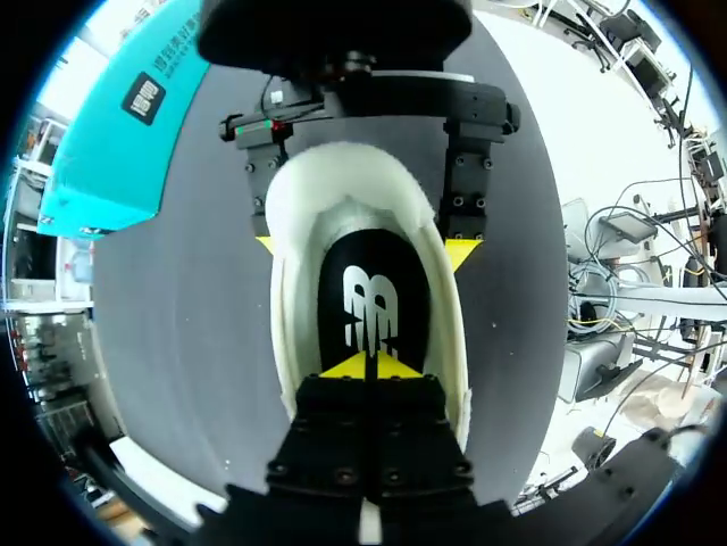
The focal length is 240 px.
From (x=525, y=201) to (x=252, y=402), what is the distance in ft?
0.95

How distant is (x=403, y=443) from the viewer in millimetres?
53

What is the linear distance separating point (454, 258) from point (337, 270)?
64 millimetres

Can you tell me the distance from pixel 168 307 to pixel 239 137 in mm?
198

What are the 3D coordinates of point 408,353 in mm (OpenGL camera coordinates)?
(21, -44, -118)

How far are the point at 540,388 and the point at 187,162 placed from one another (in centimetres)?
41.9

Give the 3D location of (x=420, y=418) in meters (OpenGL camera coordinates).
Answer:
(0.016, -0.047, -0.063)

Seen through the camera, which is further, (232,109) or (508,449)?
(232,109)

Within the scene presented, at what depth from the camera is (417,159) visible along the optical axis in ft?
0.56

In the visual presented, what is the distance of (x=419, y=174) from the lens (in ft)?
0.55

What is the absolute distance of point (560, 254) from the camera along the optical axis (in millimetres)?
157

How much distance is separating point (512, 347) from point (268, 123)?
0.22 m

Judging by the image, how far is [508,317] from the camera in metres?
0.16

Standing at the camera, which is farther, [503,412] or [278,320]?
[503,412]

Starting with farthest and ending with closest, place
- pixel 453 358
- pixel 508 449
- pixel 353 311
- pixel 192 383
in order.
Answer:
1. pixel 192 383
2. pixel 508 449
3. pixel 353 311
4. pixel 453 358

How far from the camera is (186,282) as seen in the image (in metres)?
0.18

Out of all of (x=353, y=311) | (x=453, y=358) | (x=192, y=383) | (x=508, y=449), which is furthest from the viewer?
(x=192, y=383)

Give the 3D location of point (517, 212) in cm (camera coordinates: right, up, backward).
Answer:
(12.0, 4.5, -16.2)

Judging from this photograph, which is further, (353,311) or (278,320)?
(353,311)

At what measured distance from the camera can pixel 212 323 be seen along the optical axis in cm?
17.6

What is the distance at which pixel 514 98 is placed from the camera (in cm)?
16.6

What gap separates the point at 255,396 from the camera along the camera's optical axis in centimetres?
17.1

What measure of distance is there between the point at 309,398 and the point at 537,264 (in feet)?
0.61
